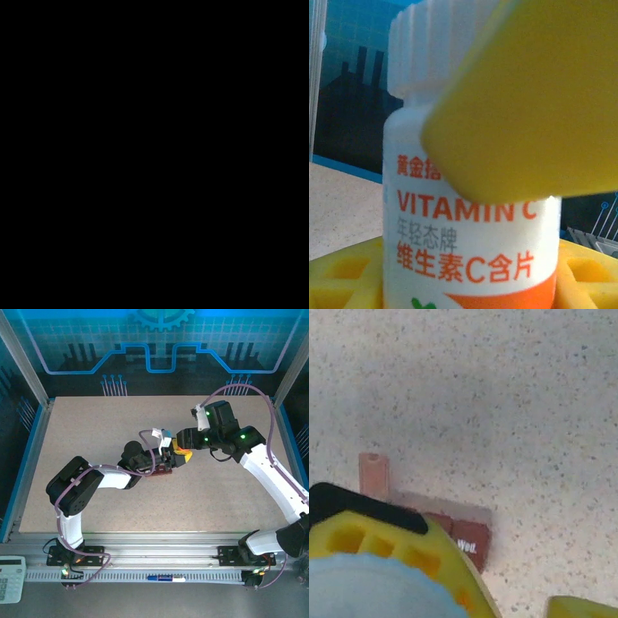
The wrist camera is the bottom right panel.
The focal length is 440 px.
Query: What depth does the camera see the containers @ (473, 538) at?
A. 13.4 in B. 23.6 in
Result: A
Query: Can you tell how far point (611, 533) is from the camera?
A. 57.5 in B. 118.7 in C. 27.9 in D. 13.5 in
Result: D
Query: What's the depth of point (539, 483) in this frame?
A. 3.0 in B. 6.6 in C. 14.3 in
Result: C
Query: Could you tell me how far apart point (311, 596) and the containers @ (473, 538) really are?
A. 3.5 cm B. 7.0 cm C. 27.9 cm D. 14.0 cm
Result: C
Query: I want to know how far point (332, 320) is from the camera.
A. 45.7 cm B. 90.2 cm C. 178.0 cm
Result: A
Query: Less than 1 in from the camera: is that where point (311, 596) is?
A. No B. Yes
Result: A
